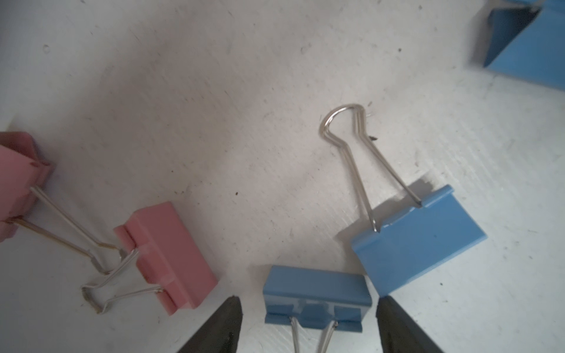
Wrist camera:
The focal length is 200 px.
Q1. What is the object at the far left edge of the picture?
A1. A pink binder clip

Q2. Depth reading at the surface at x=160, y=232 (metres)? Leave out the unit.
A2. 0.097

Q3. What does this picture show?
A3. Several pink and blue binder clips lie on a scuffed, pale surface, with dark gripper fingertips at the bottom edge.

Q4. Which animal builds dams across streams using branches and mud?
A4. The beaver builds dams across streams.

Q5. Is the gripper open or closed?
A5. The gripper is open.

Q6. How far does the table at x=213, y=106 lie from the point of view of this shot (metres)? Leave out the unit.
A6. 0.098

